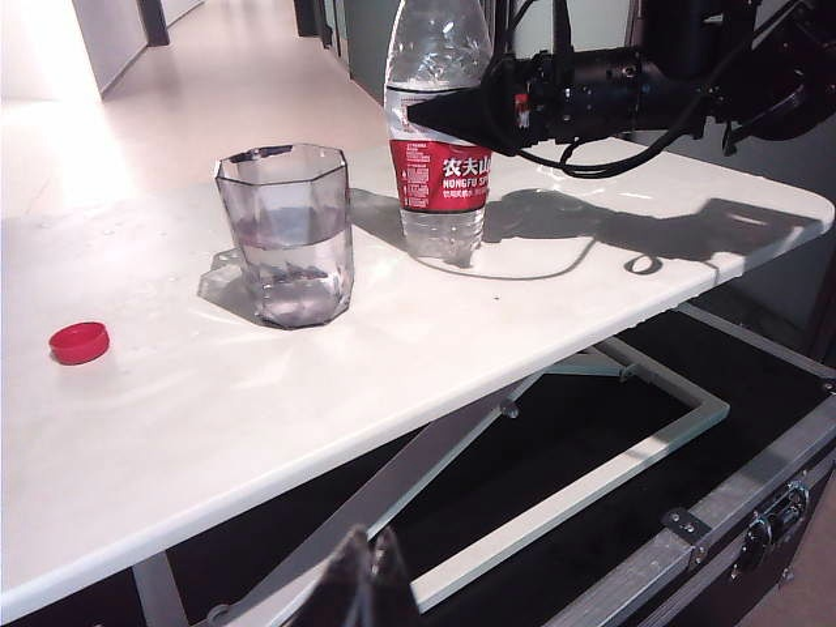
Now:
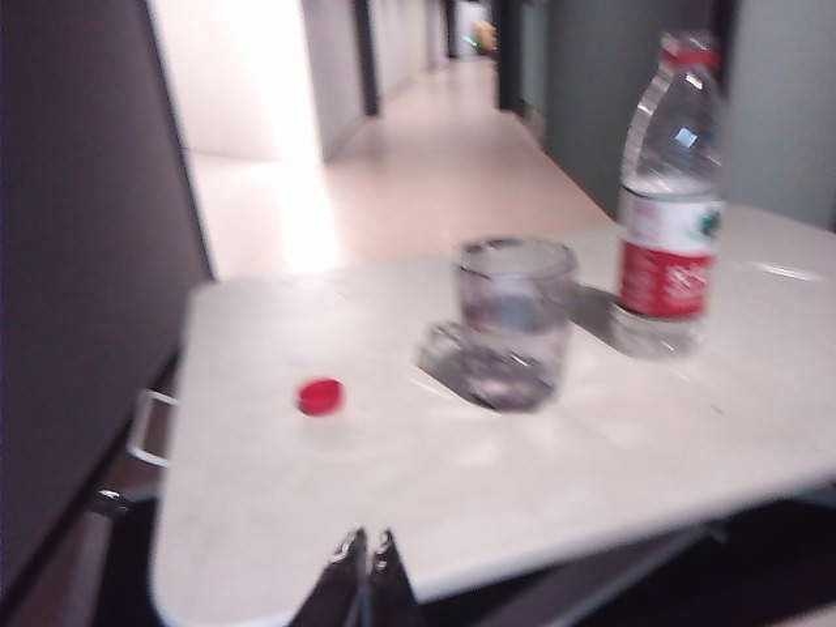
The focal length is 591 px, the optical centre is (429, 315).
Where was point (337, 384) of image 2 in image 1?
[100, 327]
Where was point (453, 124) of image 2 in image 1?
[253, 50]
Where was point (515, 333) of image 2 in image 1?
[292, 245]
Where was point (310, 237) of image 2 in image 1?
[99, 184]
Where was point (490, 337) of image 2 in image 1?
[267, 253]
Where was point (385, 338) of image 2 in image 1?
[162, 272]
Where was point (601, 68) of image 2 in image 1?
out of view
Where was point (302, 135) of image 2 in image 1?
[73, 66]
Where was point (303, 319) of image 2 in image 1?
[60, 262]
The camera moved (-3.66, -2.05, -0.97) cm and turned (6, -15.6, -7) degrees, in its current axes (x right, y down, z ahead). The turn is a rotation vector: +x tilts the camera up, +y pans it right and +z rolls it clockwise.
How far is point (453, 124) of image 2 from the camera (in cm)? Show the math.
Match in image 1: (253, 50)
Lens distortion: small
Without the rotation = (253, 50) rotated by (-6, 15.6, 7) degrees = (449, 121)
Shift in x = 449 - 453 = -4 px, too small to triangulate
Depth by eye: about 708.5 cm
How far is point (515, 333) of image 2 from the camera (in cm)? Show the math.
Match in image 1: (292, 245)
Lens distortion: small
Without the rotation = (292, 245) rotated by (-6, 15.6, 7) degrees = (461, 302)
Shift in x = 461 - 515 = -54 px
Pixels from centre = 461 - 429 = 32 px
Depth = (focal length * move right - pixels from centre * move ahead) / shift = (591 * (-3.66) - 32 * (-0.97)) / (-54) = (-2163.06 - (-31.04)) / (-54) = -2132.02 / (-54) = 39.5 cm
